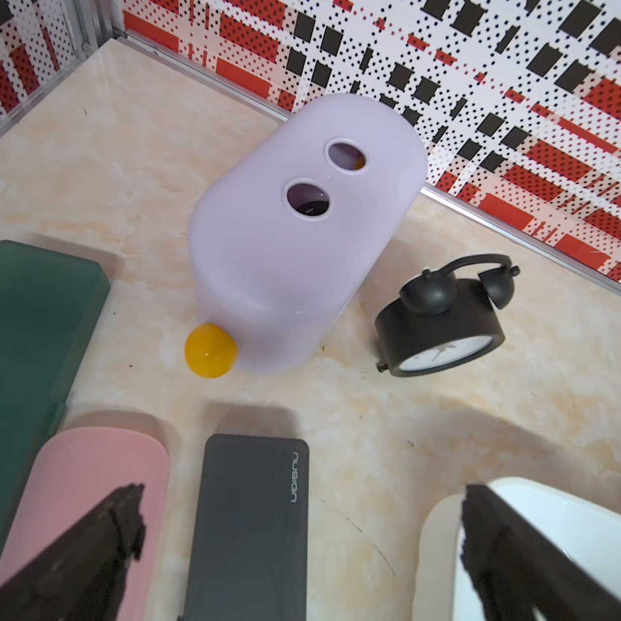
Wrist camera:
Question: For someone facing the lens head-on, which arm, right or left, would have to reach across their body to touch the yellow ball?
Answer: left

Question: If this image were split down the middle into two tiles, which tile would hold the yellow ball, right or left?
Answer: left

